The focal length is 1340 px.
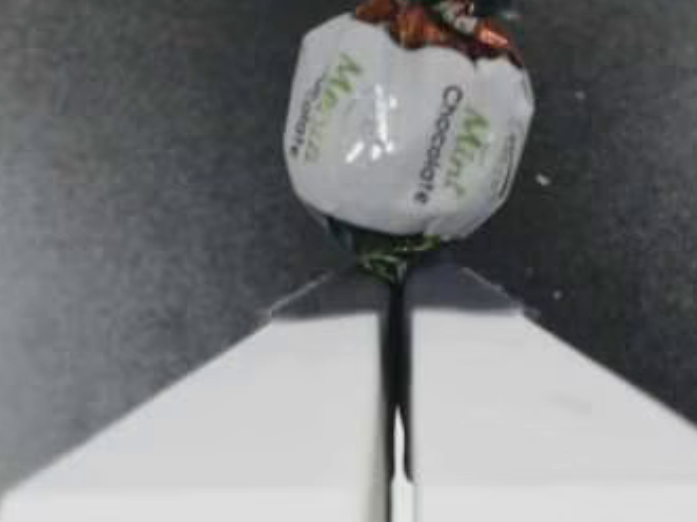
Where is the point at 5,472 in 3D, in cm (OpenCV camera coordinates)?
(-9.0, 5.5, 35.1)

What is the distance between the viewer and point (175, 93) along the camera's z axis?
1.256 feet

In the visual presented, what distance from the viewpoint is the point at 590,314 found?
360 millimetres

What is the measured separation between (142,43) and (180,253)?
6.5cm

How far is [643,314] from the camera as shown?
35.9 cm

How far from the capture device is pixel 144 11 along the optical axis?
1.282 ft

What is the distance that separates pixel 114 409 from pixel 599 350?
0.129m

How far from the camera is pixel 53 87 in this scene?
1.261 feet

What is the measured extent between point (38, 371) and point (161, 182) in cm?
6.2

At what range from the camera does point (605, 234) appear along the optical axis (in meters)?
0.367

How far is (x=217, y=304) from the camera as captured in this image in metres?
0.362

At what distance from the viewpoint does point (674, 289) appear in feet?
1.185

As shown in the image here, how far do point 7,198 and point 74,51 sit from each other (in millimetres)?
47

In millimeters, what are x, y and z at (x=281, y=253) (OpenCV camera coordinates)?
(-18, -2, 366)

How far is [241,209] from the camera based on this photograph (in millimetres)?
371

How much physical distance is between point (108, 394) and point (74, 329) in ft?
0.068

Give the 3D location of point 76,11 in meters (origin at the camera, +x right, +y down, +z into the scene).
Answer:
(-0.078, -0.072, 0.391)
